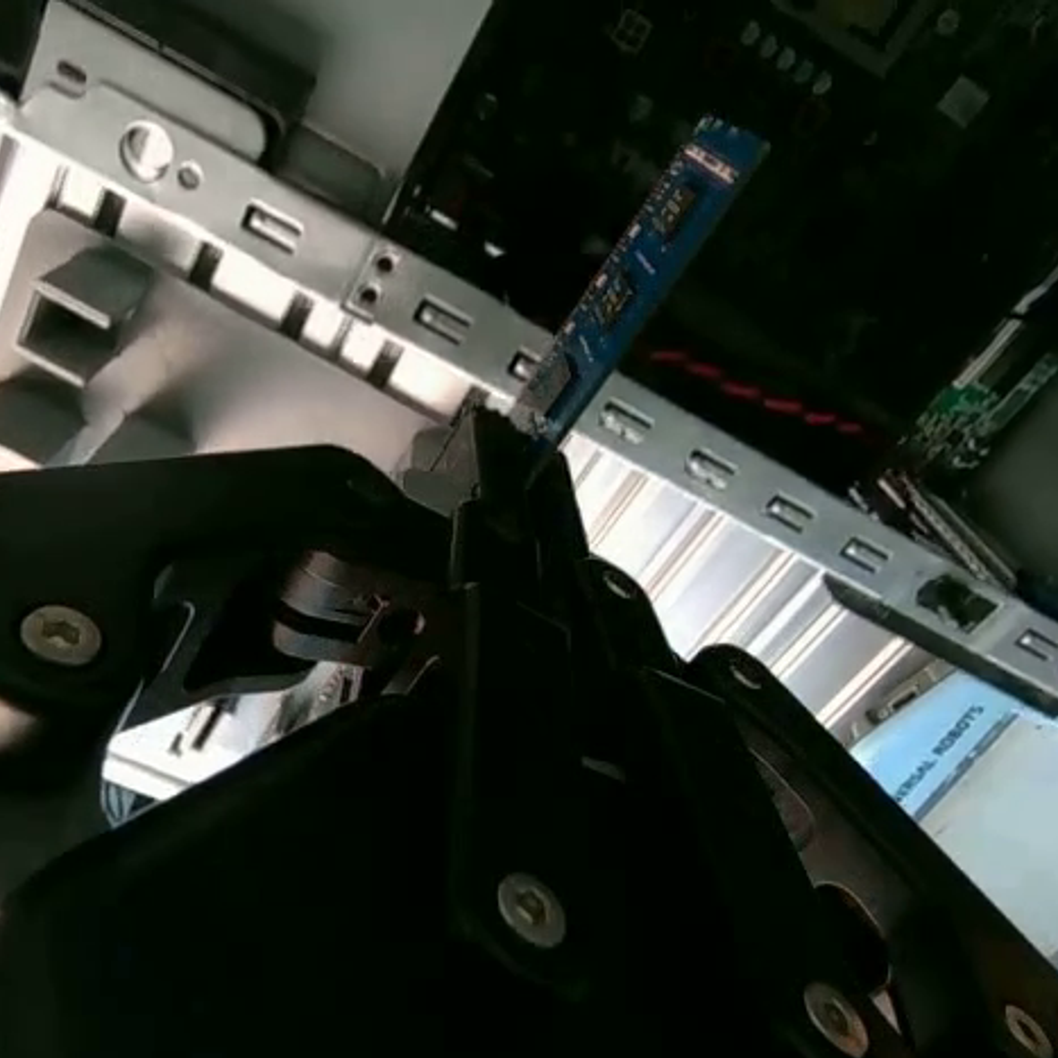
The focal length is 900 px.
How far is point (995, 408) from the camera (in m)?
0.350
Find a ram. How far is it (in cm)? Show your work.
Location: (642, 266)
Edge pixels: (531, 430), (738, 127)
Apparent span = √((738 − 531)² + (430 − 127)²) = 367 px
Actual span ≈ 5.6 cm
Depth = focal length × actual span / apparent span = 900 × 5.6 / 367 = 13.7 cm
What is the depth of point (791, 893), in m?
0.079
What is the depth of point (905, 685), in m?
0.426
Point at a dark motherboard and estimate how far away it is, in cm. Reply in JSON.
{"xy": [855, 134], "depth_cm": 30.2}
